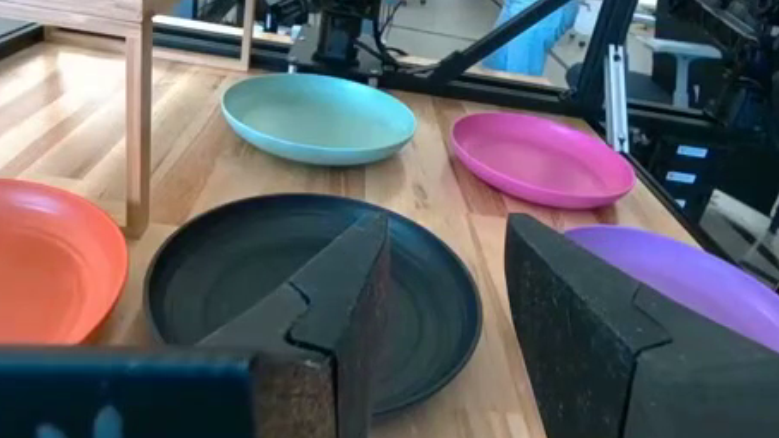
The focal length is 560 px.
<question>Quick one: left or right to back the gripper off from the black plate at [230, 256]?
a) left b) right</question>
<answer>b</answer>
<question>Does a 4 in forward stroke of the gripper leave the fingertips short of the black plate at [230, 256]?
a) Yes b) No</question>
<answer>a</answer>
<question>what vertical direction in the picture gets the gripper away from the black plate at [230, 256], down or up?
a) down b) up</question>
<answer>b</answer>
